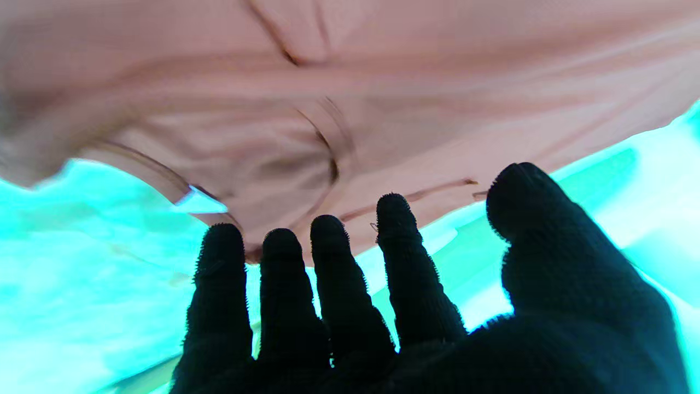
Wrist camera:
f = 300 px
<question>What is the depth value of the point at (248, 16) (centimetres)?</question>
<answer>10.2 centimetres</answer>
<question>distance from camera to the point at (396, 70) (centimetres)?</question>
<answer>15.1 centimetres</answer>
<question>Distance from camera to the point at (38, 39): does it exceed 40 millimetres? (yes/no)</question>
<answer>Yes</answer>
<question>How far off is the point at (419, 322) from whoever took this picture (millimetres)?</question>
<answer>98 millimetres</answer>
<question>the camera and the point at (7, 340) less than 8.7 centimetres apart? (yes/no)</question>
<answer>No</answer>
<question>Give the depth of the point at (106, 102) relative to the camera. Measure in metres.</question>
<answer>0.107 metres</answer>
